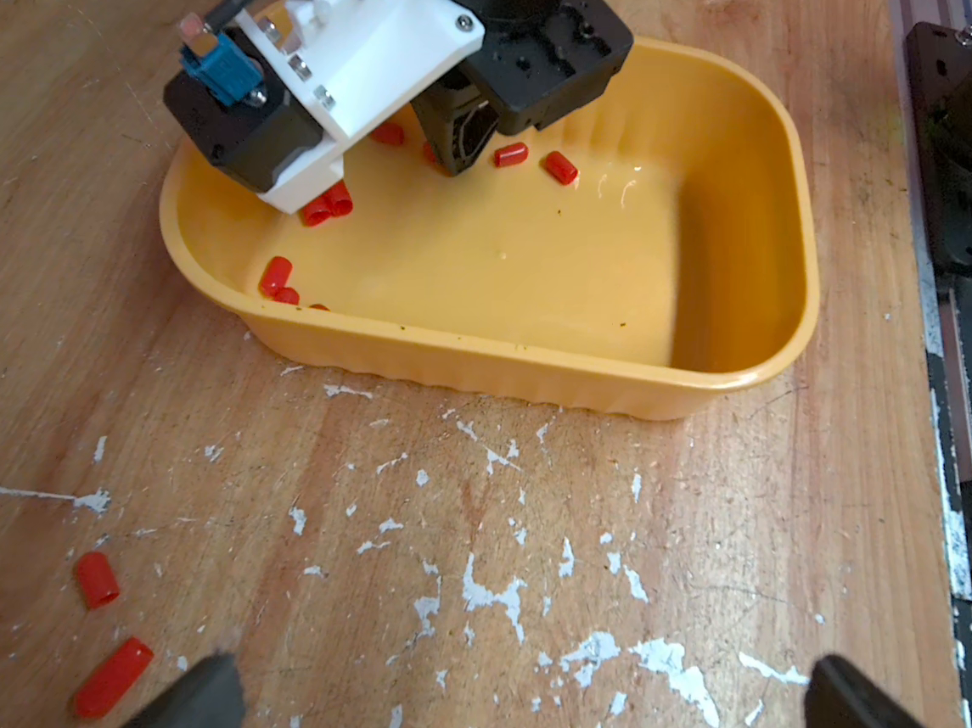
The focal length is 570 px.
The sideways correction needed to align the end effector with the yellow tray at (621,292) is 54 mm to the right.
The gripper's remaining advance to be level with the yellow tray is 205 mm.
